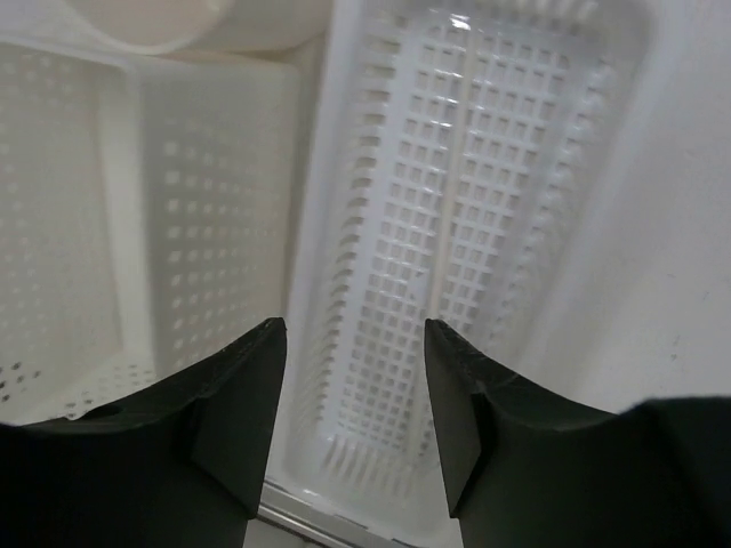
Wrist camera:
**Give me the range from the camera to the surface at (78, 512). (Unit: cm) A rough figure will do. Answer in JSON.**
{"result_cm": 5}

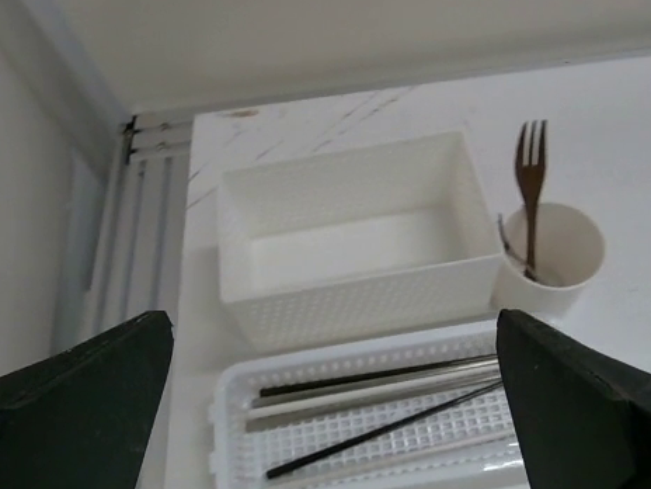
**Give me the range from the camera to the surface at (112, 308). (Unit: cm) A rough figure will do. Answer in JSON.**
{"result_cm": 53}

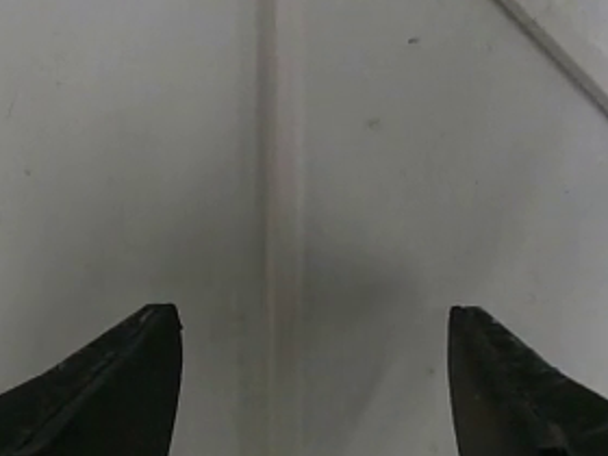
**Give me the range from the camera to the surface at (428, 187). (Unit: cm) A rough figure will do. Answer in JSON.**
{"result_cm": 15}

